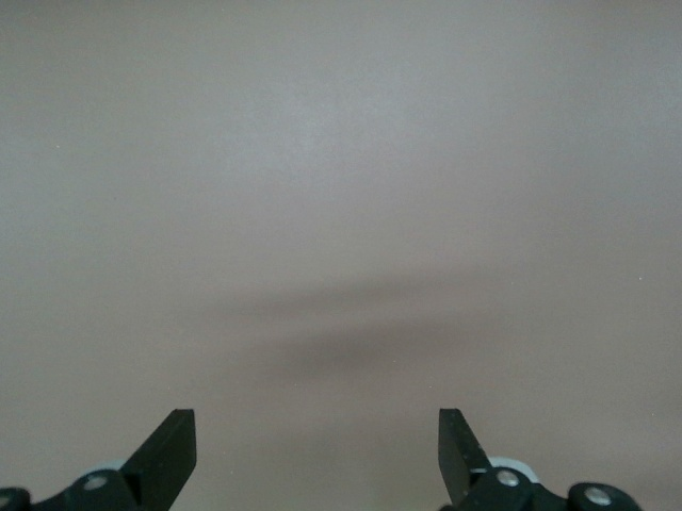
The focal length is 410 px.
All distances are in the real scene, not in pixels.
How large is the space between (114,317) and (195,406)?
0.579 ft

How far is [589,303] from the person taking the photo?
23.84 inches

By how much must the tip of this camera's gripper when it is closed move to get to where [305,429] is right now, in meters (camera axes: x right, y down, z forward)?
(-0.049, 0.197, 0.465)

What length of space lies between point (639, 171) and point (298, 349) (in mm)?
547

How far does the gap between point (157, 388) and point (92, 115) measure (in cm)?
39.5

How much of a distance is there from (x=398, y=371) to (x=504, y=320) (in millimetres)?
174

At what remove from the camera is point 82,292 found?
588mm

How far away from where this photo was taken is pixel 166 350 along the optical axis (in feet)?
1.982

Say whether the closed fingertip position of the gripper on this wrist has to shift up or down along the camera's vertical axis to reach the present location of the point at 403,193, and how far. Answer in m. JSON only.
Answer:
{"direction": "up", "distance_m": 0.155}

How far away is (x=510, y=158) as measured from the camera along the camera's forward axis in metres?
0.569

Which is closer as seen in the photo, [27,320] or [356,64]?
[356,64]

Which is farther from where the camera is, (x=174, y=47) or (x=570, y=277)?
(x=570, y=277)

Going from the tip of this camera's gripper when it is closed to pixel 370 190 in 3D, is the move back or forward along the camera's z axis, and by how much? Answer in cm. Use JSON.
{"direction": "forward", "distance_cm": 40.8}

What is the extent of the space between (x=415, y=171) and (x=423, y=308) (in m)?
0.195

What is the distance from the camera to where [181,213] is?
573 millimetres

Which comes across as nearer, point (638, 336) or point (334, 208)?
point (334, 208)

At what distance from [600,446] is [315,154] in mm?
626

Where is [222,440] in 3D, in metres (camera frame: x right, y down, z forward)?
(-0.187, 0.276, 0.629)

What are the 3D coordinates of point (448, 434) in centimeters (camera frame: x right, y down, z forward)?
(3.4, 5.7, 13.4)

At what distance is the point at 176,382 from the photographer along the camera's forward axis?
0.612 meters

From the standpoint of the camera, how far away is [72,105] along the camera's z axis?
0.547 m

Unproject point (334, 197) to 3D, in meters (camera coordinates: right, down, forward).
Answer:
(-0.014, -0.087, 0.573)

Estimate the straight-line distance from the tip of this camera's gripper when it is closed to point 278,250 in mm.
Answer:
434

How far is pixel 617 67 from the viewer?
1.812ft

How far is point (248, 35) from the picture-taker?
53.7 cm
